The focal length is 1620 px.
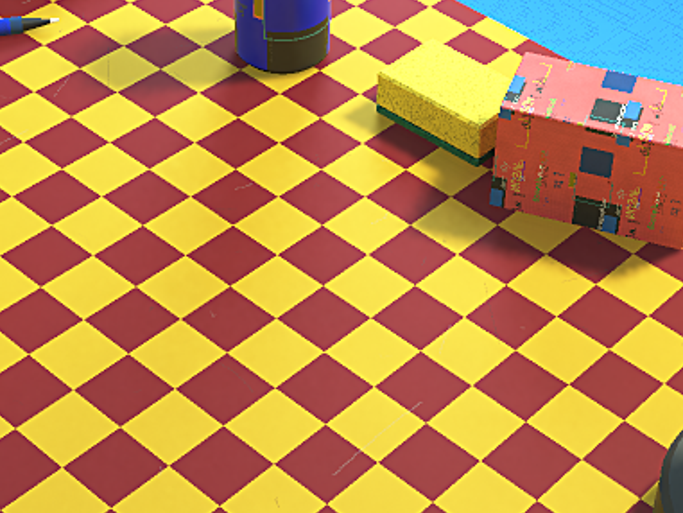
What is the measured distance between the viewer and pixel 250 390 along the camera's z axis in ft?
2.954

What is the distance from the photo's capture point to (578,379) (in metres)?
0.909

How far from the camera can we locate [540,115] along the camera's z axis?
0.963 meters

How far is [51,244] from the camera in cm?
98.6

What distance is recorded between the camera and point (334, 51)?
1.142 m

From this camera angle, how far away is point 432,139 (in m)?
1.063

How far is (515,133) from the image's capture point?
977 mm

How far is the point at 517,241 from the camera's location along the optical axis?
995 mm
